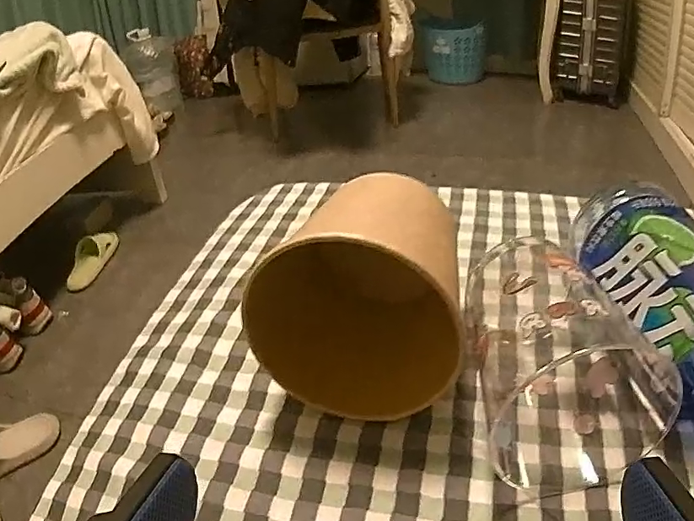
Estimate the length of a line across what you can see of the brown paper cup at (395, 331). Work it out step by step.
True size ≈ 8.6 cm
Edges: (302, 227), (446, 389)
Size in pixels = √((446 - 302)² + (389 - 227)²) = 217 px
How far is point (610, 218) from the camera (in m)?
0.238
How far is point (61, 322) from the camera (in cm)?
109.0
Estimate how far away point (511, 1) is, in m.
2.155
